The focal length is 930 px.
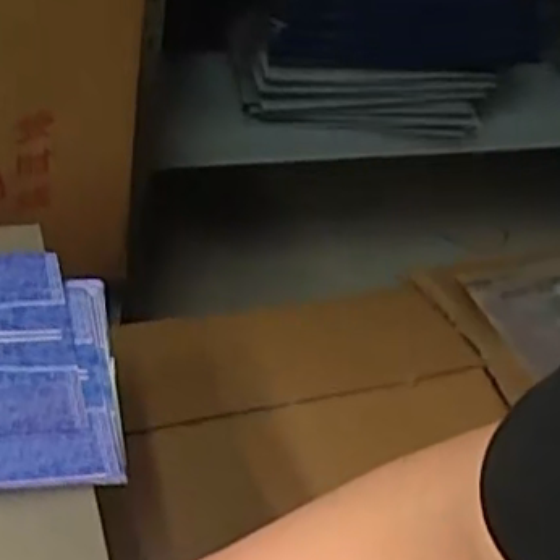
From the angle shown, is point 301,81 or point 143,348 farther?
point 301,81

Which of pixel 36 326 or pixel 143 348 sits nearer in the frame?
pixel 36 326

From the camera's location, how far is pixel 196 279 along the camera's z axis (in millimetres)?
1853

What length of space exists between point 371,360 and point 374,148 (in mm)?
702

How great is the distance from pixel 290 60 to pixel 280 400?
0.758 metres

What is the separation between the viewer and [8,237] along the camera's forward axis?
88.8 cm

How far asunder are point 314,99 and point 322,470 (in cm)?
81.8

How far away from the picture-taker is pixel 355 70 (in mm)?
1735

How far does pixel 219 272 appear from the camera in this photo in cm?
189.4

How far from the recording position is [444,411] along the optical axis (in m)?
1.186

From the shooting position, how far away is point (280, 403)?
3.722 feet

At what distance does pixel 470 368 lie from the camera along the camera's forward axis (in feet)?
4.151

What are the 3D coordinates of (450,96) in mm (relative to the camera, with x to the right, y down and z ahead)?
(320, -347, 1808)

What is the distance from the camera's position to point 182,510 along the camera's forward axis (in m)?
1.039

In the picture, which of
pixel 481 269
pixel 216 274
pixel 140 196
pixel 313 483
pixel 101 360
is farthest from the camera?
pixel 216 274

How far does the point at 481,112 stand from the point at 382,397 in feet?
2.833

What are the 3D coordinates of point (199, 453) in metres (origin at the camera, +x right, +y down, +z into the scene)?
(-0.095, 0.206, 1.084)

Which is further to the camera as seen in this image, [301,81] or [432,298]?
[301,81]

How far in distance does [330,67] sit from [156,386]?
84.0cm

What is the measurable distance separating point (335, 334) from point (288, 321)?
6.3 cm

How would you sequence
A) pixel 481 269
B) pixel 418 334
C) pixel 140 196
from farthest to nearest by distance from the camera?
pixel 140 196, pixel 481 269, pixel 418 334

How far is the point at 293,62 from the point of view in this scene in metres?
1.671

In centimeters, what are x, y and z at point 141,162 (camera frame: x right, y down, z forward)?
(-24.4, -20.6, 161.9)
